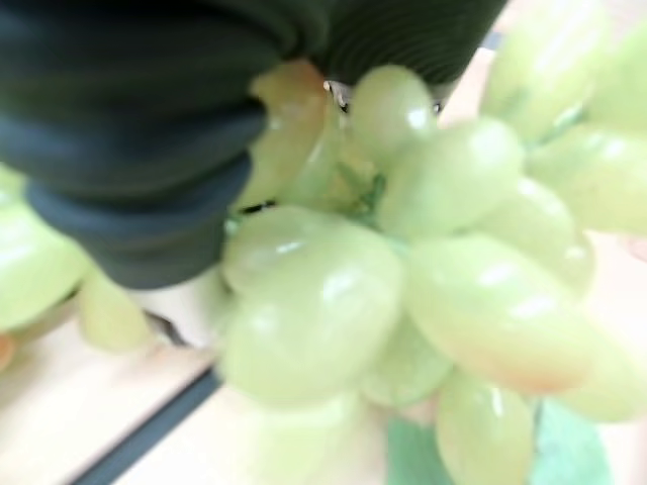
does pixel <568, 416> sit closer to the lens than pixel <466, 355> does
Reply YES or NO.
=> NO
What's the depth of pixel <517, 425> in this frame?
=> 0.079 metres
What's the 3D distance pixel <466, 355> to pixel <504, 261>?
=> 0.022 metres
